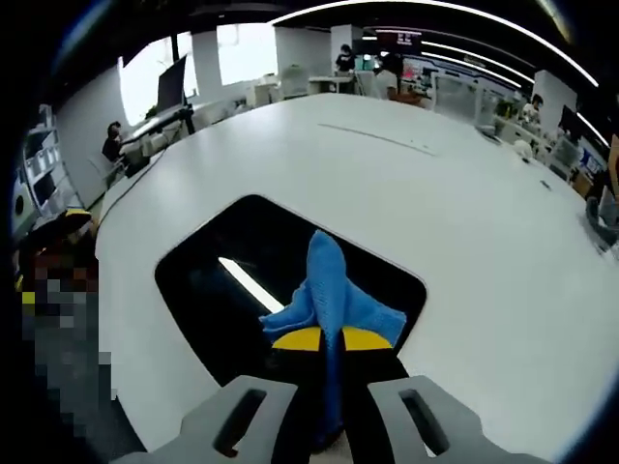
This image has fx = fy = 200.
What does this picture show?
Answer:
A gripper holds a blue cloth over a dark, glossy rectangular object on a large white table, with people working in an office in the background.
Does pixel 417,208 lie beyond 10 centimetres of the camera?
Answer:
yes
Distance from camera: which is greater, pixel 321,337 or pixel 207,130? Reply in plain English.
Answer:
Pixel 207,130 is more distant.
The white table at pixel 464,242 is further than the blue cleaning cloth at pixel 333,290 by how much? Reply in plain English.
Answer:
Just about 6.9 centimetres.
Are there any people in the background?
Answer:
Yes, there are people in the background.
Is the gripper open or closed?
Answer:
The gripper is closed on a piece of fabric.
